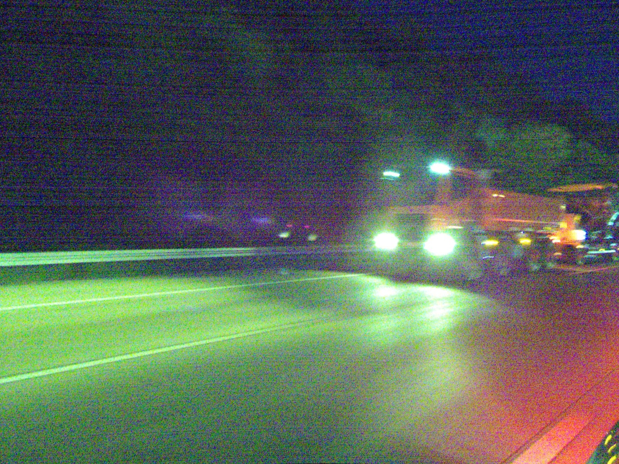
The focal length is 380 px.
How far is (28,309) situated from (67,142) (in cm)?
884

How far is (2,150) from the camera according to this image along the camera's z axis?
14.3 m

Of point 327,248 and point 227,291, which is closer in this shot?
point 227,291

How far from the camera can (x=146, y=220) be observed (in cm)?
1542

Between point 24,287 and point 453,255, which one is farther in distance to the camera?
point 453,255

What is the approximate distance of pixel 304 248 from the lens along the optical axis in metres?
15.6

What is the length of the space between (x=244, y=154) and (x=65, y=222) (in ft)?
33.0

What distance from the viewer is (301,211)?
69.9ft

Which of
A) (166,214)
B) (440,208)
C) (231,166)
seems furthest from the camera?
(231,166)

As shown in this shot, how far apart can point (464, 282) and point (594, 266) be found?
882 centimetres

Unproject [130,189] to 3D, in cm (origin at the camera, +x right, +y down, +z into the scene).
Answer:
(-740, -170, 1614)

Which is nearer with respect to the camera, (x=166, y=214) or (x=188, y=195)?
(x=166, y=214)

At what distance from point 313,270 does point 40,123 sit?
41.1ft

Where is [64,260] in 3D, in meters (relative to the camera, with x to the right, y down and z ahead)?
(-6.57, 0.74, 10.59)

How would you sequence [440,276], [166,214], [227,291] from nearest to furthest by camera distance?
[227,291] < [440,276] < [166,214]

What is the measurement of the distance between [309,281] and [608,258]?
1876 centimetres

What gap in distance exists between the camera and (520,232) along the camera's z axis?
13.2 metres

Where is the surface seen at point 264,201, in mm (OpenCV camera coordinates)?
(-2313, -1499, 19833)

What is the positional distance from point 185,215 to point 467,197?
10889 mm

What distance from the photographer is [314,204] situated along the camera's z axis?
69.6 feet

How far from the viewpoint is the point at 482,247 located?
454 inches

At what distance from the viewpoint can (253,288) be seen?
9.22 meters

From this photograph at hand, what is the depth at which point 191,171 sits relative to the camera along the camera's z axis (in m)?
18.1
